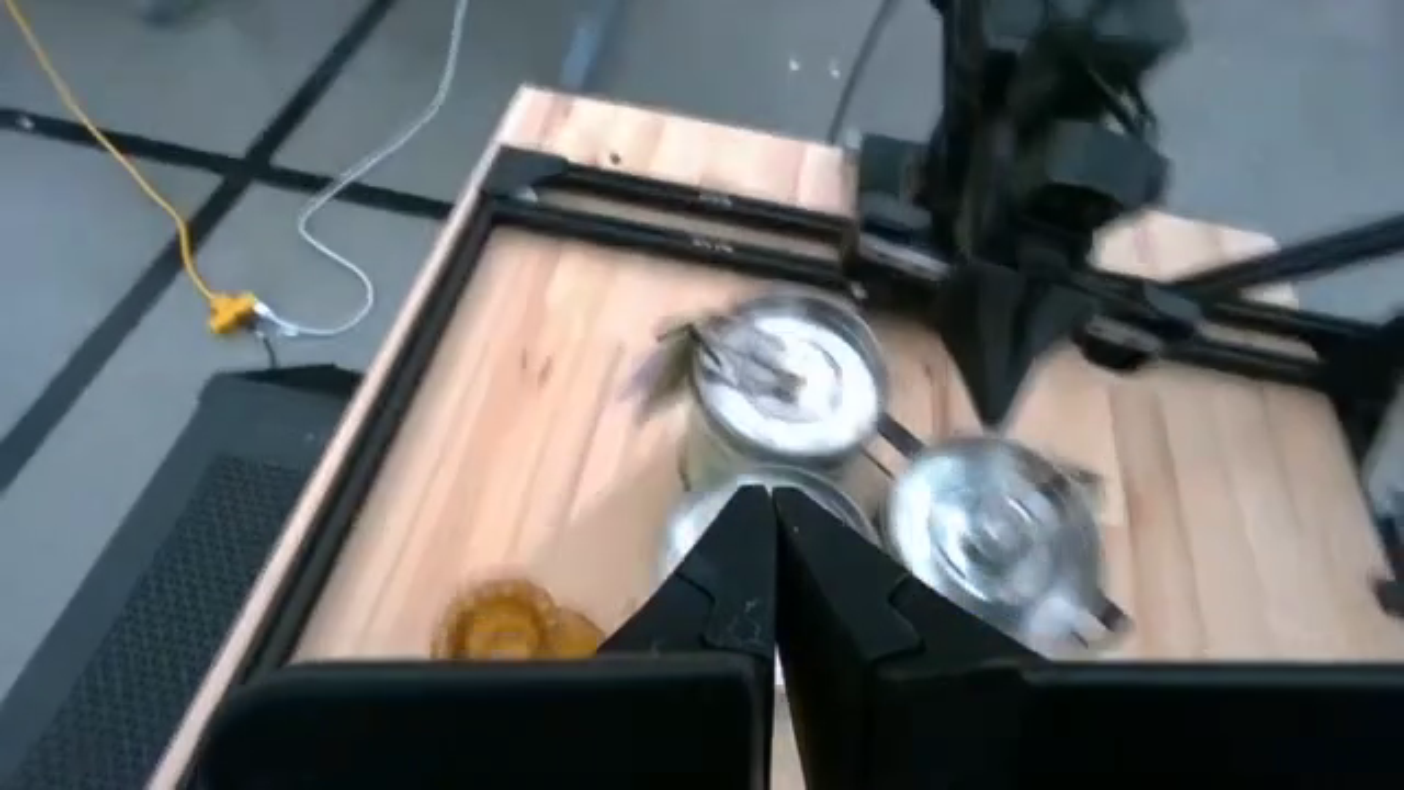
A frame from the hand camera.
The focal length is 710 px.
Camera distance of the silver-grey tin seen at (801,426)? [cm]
26.2 cm
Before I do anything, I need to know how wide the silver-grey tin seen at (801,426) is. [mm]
74 mm
